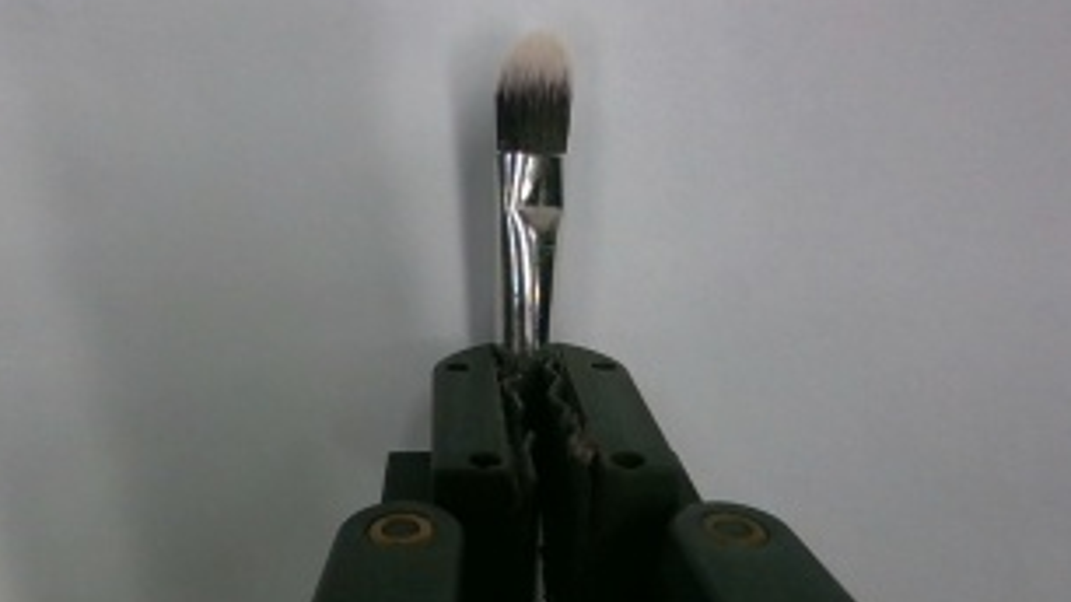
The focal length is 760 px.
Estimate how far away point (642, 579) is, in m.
0.076
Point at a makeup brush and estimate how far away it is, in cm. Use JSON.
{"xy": [537, 68], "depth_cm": 9.0}
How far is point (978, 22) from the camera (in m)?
0.097
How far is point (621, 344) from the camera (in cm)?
10.8
